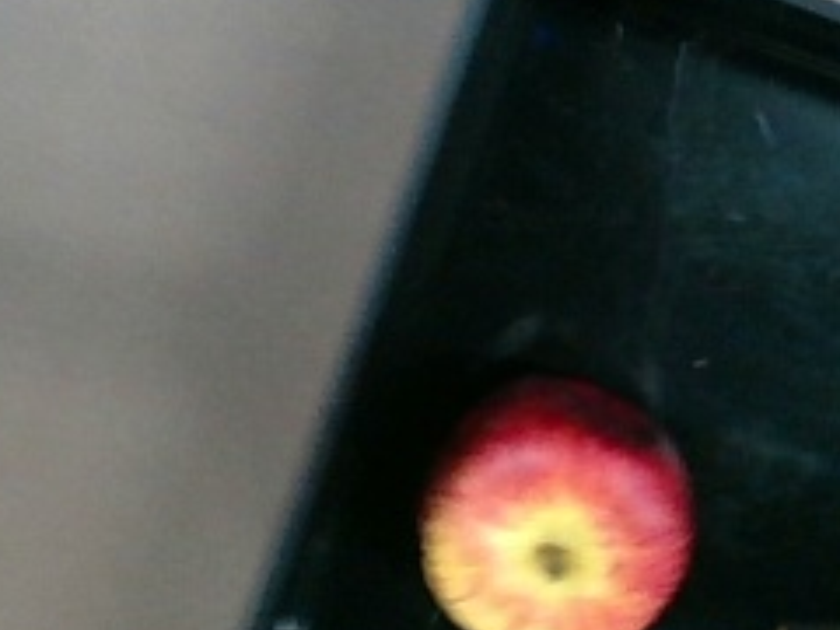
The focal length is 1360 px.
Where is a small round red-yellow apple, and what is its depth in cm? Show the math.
Location: (558, 512)
Edges: (439, 463), (680, 584)
Span in the image = √((680 − 439)² + (584 − 463)²) = 270 px
True span ≈ 6.7 cm
Depth = focal length × true span / span in the image = 1360 × 6.7 / 270 = 33.7 cm
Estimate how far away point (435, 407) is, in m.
0.403
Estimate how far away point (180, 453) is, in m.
0.410
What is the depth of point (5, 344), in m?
0.408
